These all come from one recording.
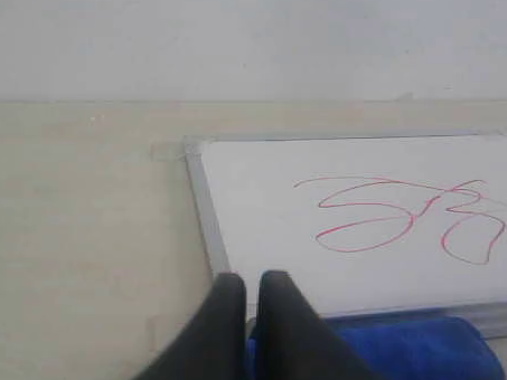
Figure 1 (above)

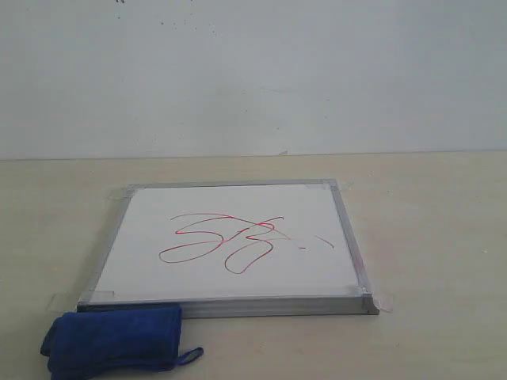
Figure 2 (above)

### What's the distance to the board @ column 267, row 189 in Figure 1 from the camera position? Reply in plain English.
The range from the camera to the board @ column 267, row 189 in Figure 1 is 504 mm.

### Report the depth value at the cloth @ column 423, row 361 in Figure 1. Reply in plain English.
The picture puts the cloth @ column 423, row 361 in Figure 1 at a depth of 304 mm.

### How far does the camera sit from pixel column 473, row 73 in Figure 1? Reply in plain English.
From the lens, pixel column 473, row 73 in Figure 1 is about 735 mm away.

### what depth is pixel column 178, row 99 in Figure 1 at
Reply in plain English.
Pixel column 178, row 99 in Figure 1 has a depth from the camera of 683 mm.

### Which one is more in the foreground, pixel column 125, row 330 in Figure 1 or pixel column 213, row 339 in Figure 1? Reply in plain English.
Of pixel column 125, row 330 in Figure 1 and pixel column 213, row 339 in Figure 1, the shallower in depth is pixel column 213, row 339 in Figure 1.

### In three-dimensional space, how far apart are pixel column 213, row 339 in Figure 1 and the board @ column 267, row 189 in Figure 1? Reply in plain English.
As the crow flies, pixel column 213, row 339 in Figure 1 to the board @ column 267, row 189 in Figure 1 is 419 mm.

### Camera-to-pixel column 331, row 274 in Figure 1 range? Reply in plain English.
Pixel column 331, row 274 in Figure 1 lies at roughly 409 mm from the camera.

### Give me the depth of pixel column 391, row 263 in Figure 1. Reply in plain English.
As far as I can tell, pixel column 391, row 263 in Figure 1 is 425 mm from the camera.

